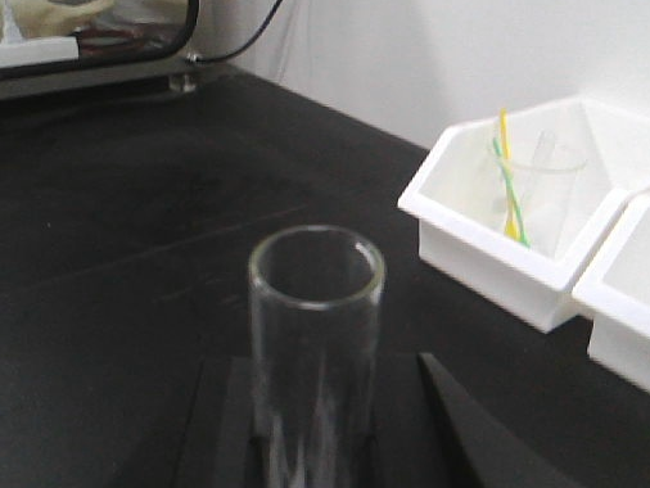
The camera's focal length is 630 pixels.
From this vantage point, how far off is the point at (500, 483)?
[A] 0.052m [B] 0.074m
B
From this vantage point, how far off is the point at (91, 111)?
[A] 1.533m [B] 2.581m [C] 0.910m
C
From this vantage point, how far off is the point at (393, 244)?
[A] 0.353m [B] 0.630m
B
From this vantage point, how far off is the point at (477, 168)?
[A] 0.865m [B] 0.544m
B
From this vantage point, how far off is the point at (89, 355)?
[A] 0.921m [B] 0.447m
B
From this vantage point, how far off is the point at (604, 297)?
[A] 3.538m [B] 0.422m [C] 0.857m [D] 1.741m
B
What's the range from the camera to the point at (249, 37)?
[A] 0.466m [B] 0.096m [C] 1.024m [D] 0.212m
C
